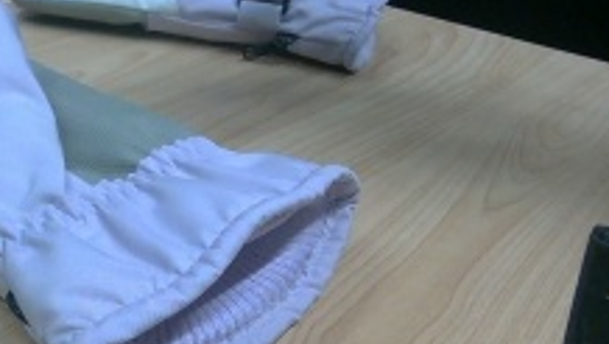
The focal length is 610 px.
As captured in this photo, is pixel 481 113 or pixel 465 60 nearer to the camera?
pixel 481 113

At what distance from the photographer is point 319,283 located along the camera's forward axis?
196 mm

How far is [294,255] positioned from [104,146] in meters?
0.076

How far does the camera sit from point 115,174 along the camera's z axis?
0.191m

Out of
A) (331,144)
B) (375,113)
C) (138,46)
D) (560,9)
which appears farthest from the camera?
(560,9)

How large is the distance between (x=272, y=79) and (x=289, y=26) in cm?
3.7

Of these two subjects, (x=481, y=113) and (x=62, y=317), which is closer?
(x=62, y=317)

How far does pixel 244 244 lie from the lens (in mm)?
161

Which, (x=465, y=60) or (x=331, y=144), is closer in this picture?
(x=331, y=144)

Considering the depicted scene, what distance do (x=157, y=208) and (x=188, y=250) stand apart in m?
0.022

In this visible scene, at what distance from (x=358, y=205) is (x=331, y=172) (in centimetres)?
6.0

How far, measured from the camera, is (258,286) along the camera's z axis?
0.585ft

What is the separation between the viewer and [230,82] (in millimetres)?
344

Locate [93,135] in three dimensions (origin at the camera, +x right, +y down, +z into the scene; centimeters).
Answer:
(-7.5, -1.3, 21.0)

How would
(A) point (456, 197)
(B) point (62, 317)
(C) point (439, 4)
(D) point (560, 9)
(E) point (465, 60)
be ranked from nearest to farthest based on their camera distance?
1. (B) point (62, 317)
2. (A) point (456, 197)
3. (E) point (465, 60)
4. (D) point (560, 9)
5. (C) point (439, 4)

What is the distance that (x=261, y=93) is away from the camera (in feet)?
1.101

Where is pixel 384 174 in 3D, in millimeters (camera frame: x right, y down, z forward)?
(34, 2, 274)

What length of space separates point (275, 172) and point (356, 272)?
48 millimetres

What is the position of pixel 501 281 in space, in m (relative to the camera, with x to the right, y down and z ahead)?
(0.067, 0.038, 0.219)

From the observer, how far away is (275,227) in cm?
17.4

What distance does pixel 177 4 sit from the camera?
0.374 meters

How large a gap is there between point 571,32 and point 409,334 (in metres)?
0.381

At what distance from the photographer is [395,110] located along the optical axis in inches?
13.22
